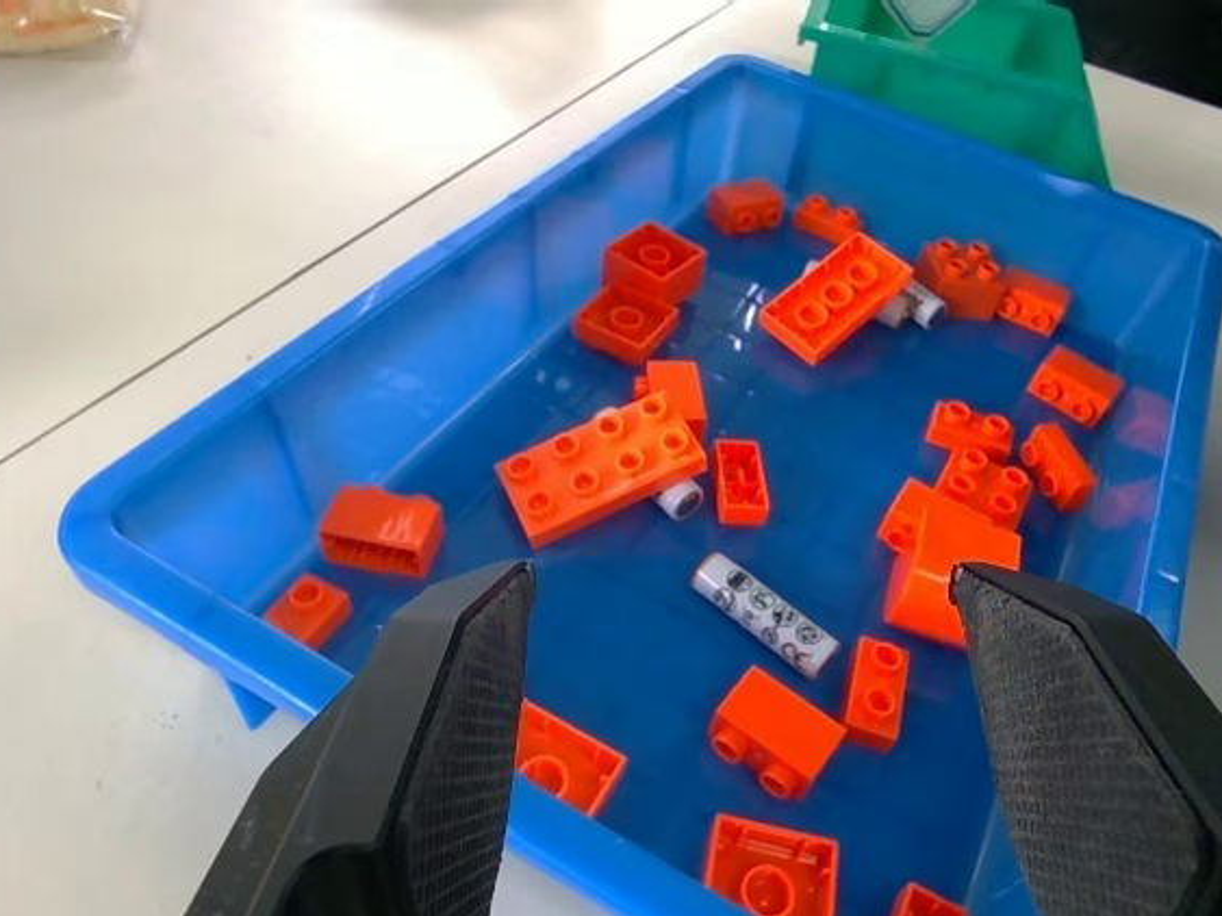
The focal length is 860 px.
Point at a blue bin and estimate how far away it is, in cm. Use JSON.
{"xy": [452, 367], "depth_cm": 27.9}
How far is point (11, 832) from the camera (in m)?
0.193
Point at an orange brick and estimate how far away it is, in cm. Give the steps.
Location: (765, 728)
Edges: (723, 701), (820, 770)
Apparent size = √((820 − 723)² + (770 − 701)²) = 119 px
Actual size ≈ 2.9 cm
Distance = focal length × actual size ÷ apparent size = 860 × 2.9 ÷ 119 = 21.0 cm
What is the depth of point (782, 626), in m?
0.240
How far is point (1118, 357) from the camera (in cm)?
36.5
